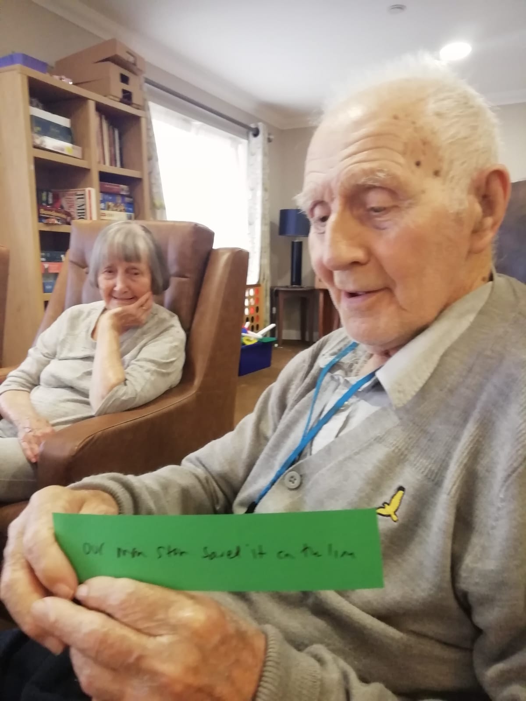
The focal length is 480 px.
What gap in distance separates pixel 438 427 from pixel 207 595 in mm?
336

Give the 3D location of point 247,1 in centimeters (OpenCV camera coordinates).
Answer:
(-10, -215, 296)

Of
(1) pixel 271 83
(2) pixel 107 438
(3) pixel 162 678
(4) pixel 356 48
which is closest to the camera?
(3) pixel 162 678

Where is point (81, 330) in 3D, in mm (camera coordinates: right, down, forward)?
(-580, -64, 1534)

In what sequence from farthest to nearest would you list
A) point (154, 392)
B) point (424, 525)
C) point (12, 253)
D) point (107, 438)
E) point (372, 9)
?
point (372, 9), point (12, 253), point (154, 392), point (107, 438), point (424, 525)

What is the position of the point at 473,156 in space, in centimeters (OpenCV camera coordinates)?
(26, -24, 59)

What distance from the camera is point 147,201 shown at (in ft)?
10.6

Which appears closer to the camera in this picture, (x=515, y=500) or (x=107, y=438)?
(x=515, y=500)

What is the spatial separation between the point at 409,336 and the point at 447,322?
2.3 inches

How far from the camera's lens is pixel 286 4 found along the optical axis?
9.80 ft

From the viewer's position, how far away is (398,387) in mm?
587

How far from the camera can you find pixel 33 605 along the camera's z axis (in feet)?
1.55

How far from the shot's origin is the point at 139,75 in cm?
302

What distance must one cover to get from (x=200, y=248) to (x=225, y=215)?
10.9 feet

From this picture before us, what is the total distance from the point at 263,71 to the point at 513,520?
14.6 feet

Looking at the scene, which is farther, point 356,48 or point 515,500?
point 356,48

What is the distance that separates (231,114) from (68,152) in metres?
2.57

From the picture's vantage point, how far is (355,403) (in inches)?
27.8

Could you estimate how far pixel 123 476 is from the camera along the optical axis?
0.75 m

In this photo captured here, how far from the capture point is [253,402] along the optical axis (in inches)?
126

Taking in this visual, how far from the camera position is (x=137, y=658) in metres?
0.42

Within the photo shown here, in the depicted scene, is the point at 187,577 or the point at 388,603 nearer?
the point at 187,577

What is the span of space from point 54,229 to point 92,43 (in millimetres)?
1535
